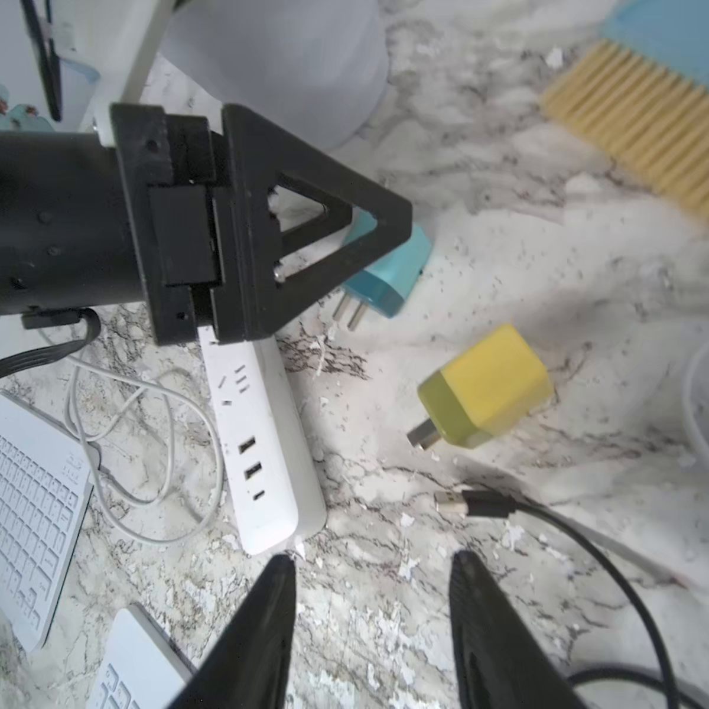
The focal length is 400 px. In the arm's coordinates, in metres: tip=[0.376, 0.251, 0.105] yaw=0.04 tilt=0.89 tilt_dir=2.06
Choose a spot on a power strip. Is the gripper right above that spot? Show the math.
Power strip: at (257, 442)
Going straight down, the gripper lands at: (467, 539)
Gap right in the image ≈ -0.104 m
Gap up in the image ≈ 0.041 m
Image right, in the arm's axes = (cos(yaw), sin(yaw)) = (cos(0.04), sin(0.04)) = (0.999, 0.040)
Image up, in the arm's axes = (-sin(yaw), cos(yaw)) = (-0.040, 0.999)
Move = gap right · image right + gap up · image up = -0.104 · (0.999, 0.040) + 0.041 · (-0.040, 0.999) = (-0.106, 0.037) m
Target = tip + move = (0.376, 0.251) + (-0.106, 0.037) = (0.270, 0.288) m
Length of the move = √((-0.106)² + 0.037²) = 0.112 m
Lined up (within 0.02 m)? 0.112 ≥ 0.02, so no
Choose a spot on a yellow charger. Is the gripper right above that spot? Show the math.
Yellow charger: at (486, 388)
Going straight down, the gripper lands at: (467, 539)
Gap right in the image ≈ 0.022 m
Gap up in the image ≈ 0.053 m
Image right, in the arm's axes = (cos(yaw), sin(yaw)) = (cos(0.04), sin(0.04)) = (0.999, 0.040)
Image up, in the arm's axes = (-sin(yaw), cos(yaw)) = (-0.040, 0.999)
Move = gap right · image right + gap up · image up = 0.022 · (0.999, 0.040) + 0.053 · (-0.040, 0.999) = (0.020, 0.054) m
Target = tip + move = (0.376, 0.251) + (0.020, 0.054) = (0.396, 0.305) m
Length of the move = √(0.020² + 0.054²) = 0.058 m
Lined up (within 0.02 m)? 0.058 ≥ 0.02, so no
